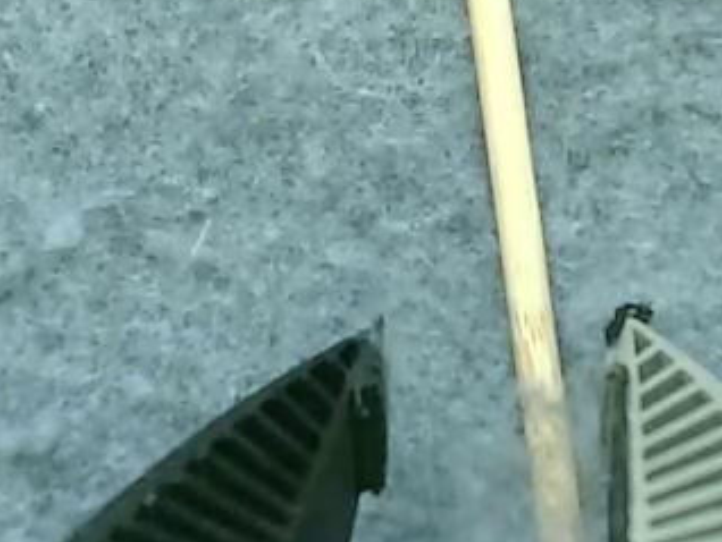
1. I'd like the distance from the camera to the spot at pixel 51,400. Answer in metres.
approximately 0.148m
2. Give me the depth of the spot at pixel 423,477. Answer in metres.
approximately 0.137m
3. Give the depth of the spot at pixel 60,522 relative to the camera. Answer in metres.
approximately 0.148m
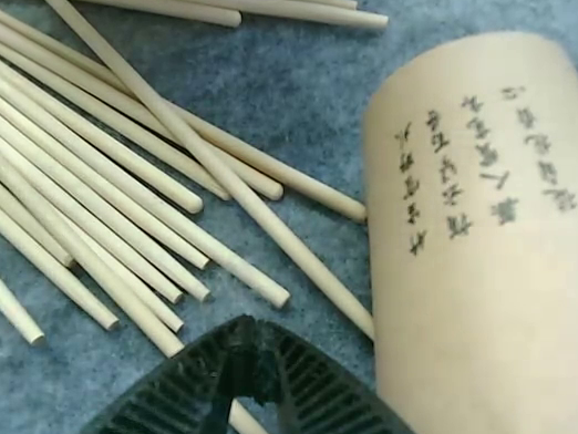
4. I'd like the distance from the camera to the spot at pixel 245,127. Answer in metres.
approximately 0.168m
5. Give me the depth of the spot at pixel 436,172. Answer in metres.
approximately 0.102m
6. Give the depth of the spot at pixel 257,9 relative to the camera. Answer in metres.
approximately 0.178m
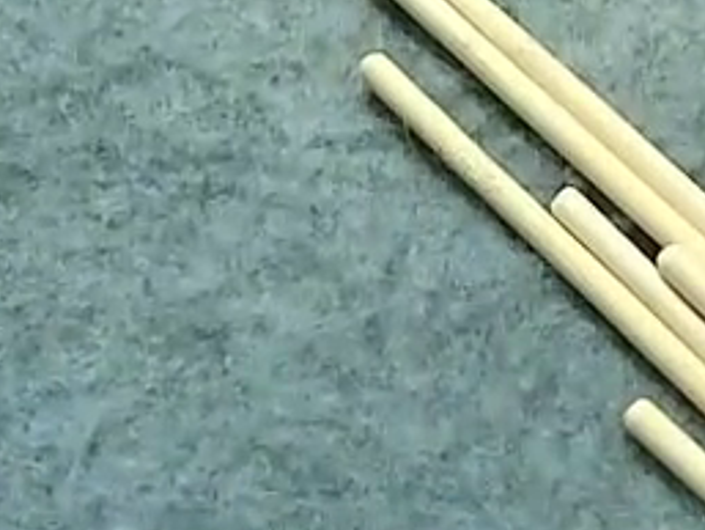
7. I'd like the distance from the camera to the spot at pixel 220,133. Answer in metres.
approximately 0.211m
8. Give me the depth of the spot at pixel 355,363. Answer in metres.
approximately 0.195m
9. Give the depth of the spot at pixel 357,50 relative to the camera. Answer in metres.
approximately 0.215m
